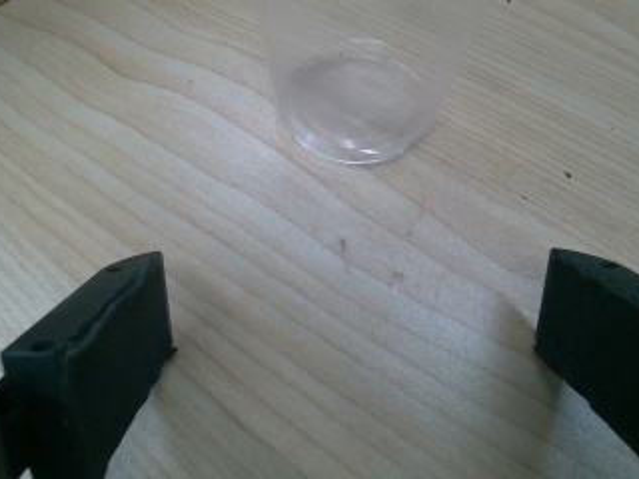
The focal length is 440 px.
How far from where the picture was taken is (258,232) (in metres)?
0.112

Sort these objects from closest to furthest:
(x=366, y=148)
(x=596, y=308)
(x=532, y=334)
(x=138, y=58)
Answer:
(x=596, y=308)
(x=532, y=334)
(x=366, y=148)
(x=138, y=58)

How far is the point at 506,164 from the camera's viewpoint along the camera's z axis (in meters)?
0.123

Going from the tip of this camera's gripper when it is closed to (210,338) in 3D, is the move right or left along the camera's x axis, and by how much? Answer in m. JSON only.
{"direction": "left", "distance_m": 0.032}

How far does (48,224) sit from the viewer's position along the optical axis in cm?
11.3

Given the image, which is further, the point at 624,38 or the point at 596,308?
the point at 624,38

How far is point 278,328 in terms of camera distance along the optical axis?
0.100m

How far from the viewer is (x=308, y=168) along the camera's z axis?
0.122 m

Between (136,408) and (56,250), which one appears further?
(56,250)

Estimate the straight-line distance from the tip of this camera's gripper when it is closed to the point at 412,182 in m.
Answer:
0.030

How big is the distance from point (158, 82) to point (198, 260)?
0.067 m

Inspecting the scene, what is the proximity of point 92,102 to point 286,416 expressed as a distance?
0.111 meters

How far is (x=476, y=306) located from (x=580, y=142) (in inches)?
2.52

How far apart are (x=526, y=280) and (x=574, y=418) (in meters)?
0.032

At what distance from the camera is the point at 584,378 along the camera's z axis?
0.245 feet

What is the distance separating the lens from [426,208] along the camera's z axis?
0.381 feet

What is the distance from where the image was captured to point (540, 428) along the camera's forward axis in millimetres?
91

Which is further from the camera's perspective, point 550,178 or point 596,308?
point 550,178

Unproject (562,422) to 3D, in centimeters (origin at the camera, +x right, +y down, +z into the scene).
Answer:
(5.1, 3.8, 9.1)

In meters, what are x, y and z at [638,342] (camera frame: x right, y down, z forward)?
(0.046, 0.015, 0.063)

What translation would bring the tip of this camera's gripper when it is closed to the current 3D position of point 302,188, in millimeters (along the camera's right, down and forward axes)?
(-12, -20, 6)

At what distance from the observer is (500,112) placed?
13.3 centimetres

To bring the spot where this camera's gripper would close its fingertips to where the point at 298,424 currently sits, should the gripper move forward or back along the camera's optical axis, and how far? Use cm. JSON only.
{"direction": "back", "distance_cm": 2.2}

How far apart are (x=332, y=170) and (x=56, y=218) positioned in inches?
2.96

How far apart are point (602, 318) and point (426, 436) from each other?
1.63 inches

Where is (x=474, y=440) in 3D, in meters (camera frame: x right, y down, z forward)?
(0.032, 0.041, 0.089)

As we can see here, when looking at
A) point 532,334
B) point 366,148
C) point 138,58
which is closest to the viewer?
point 532,334
